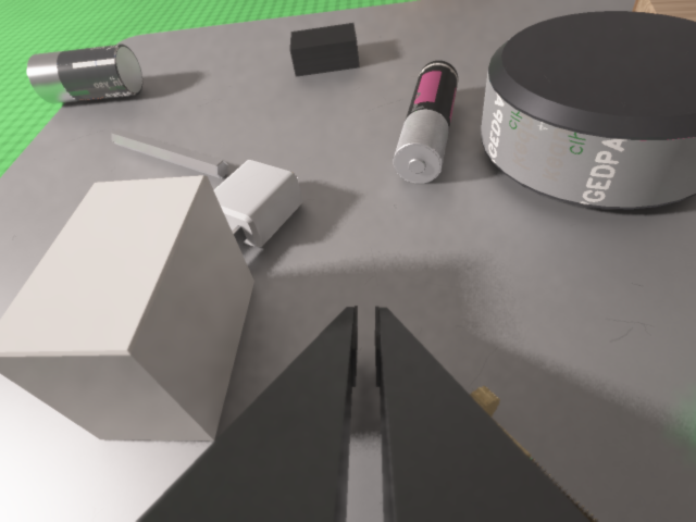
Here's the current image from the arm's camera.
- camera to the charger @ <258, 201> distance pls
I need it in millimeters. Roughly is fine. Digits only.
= 150
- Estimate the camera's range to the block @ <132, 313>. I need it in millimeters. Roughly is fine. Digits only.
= 85
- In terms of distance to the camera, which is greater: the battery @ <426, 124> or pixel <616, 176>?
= battery @ <426, 124>
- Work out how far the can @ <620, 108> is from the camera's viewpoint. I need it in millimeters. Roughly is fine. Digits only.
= 127
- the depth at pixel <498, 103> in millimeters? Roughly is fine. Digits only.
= 150
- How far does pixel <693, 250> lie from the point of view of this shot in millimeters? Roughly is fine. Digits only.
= 133
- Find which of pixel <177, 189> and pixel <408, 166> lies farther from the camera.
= pixel <408, 166>
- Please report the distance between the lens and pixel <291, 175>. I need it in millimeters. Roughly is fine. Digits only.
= 158
